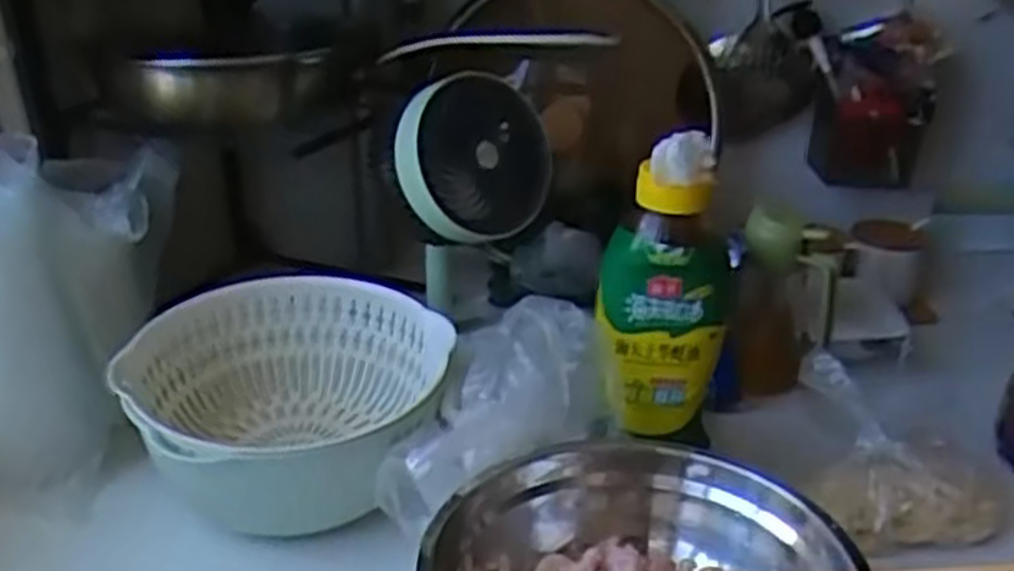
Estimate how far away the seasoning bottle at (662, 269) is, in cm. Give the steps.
Edge pixels: (690, 128), (643, 437)
Actual size: about 22.7 cm
Size in pixels = sqrt((690 - 643)^2 + (437 - 128)^2) = 313 px
Focal length: about 950 px
Distance = focal length * actual size / size in pixels = 950 * 22.7 / 313 = 68.9 cm
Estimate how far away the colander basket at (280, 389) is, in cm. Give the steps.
Edge pixels: (105, 378), (445, 378)
Actual size: about 24.8 cm
Size in pixels = 445 - 105 = 340 px
Distance = focal length * actual size / size in pixels = 950 * 24.8 / 340 = 69.3 cm
